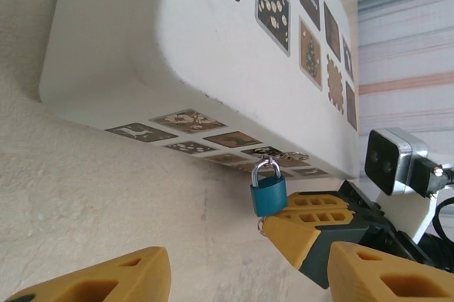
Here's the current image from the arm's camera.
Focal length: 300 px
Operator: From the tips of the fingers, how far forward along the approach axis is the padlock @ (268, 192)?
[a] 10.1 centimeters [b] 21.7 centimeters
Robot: [a] 10.1 centimeters
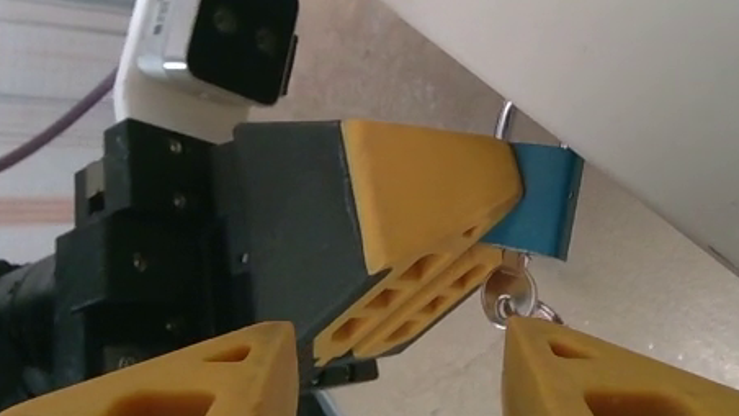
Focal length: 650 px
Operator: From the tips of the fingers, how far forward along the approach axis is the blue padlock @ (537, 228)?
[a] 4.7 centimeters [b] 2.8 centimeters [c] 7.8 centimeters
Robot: [a] 4.7 centimeters
